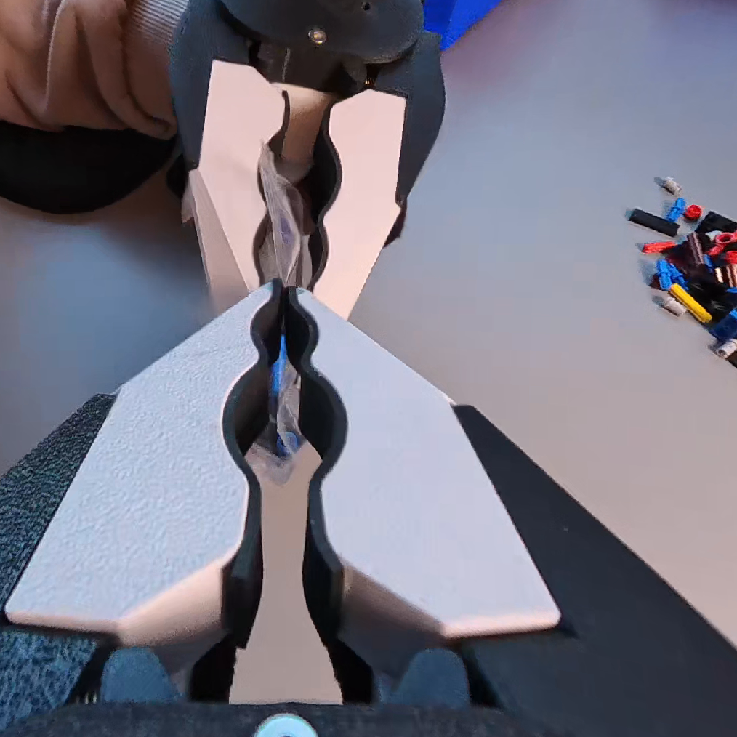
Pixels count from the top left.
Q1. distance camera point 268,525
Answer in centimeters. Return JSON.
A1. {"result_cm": 22.8}

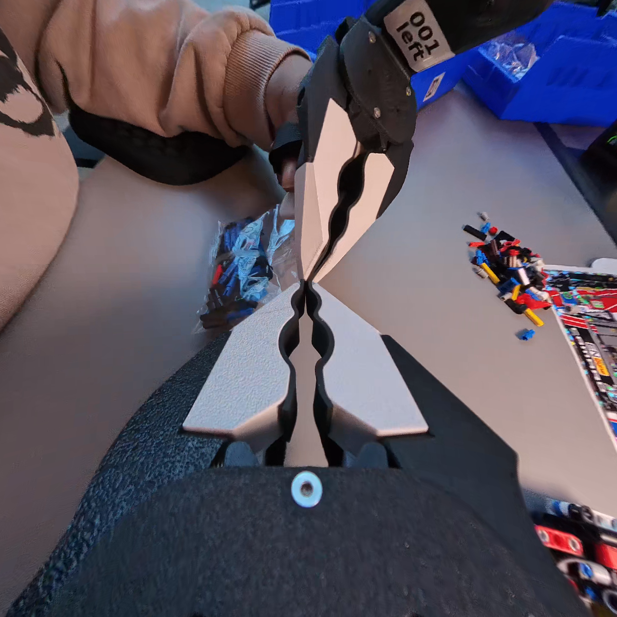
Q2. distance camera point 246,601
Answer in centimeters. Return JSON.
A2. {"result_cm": 3.8}

